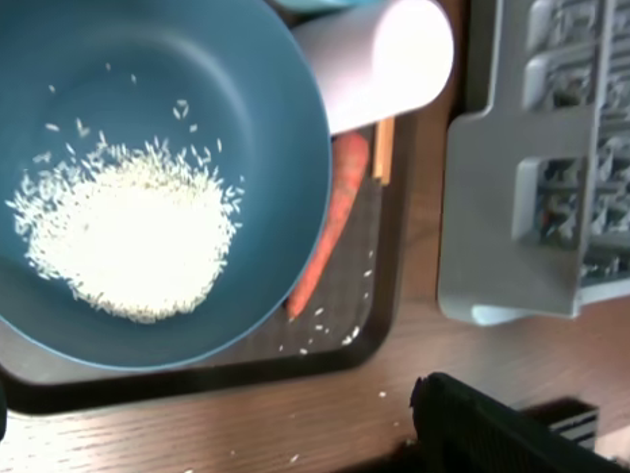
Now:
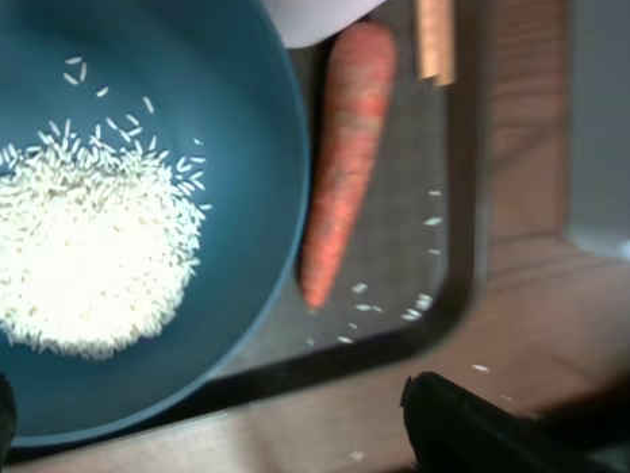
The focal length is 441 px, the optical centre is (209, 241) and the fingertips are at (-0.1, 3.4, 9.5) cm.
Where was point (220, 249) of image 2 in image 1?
[246, 257]
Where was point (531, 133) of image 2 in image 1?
[424, 230]
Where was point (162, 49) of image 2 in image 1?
[242, 110]
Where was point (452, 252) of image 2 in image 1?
[375, 298]
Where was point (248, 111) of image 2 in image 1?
[289, 163]
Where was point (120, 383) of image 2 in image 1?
[151, 342]
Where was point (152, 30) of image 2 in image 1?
[238, 98]
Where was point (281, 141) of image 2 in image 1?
[311, 185]
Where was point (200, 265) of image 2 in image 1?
[227, 266]
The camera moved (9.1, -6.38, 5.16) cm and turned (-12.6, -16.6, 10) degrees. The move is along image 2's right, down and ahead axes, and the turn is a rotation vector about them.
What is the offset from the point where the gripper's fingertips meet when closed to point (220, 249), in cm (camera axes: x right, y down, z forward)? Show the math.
In image 1: (246, 257)
Lens distortion: small
Without the rotation = (246, 257) rotated by (12.6, 16.6, -10) degrees = (377, 137)
Shift in x = 377 − 220 = 157 px
Pixels from centre = 377 − 209 = 168 px
Depth = (focal length × move right − pixels from centre × move ahead) ÷ shift = (441 × 9.1 − 168 × 5.16) ÷ 157 = (4013.1 − 866.88) ÷ 157 = 3146.22 ÷ 157 = 20.0 cm
Right of the camera = (x − centre x) × depth ÷ focal length = (220 − 209) × 20.0 ÷ 441 = 0.5 cm
Down from the camera = (y − centre y) × depth ÷ focal length = (249 − 241) × 20.0 ÷ 441 = 0.4 cm
From the fingertips = (right, down, depth) − fingertips = (0.5, 0.4, 20.0) − (-0.1, 3.4, 9.5) = (0.6, -3.0, 10.5) cm
If I closed now, would that point be between the fingertips? no
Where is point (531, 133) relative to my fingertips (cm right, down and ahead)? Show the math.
In image 1: (424, 230)
Lens distortion: small
Without the rotation = (424, 230) rotated by (12.6, 16.6, -10) degrees = (613, 55)
Shift in x = 613 − 531 = 82 px
Pixels from centre = 613 − 209 = 404 px
Depth = (focal length × move right − pixels from centre × move ahead) ÷ shift = (441 × 9.1 − 404 × 5.16) ÷ 82 = (4013.1 − 2084.64) ÷ 82 = 1928.46 ÷ 82 = 23.5 cm
Right of the camera ≈ 17.5 cm
Down from the camera ≈ -5.9 cm
From the fingertips = (right, down, depth) − fingertips = (17.5, -5.9, 23.5) − (-0.1, 3.4, 9.5) = (17.6, -9.3, 14.0) cm
If I closed now, would that point be between the fingertips? no
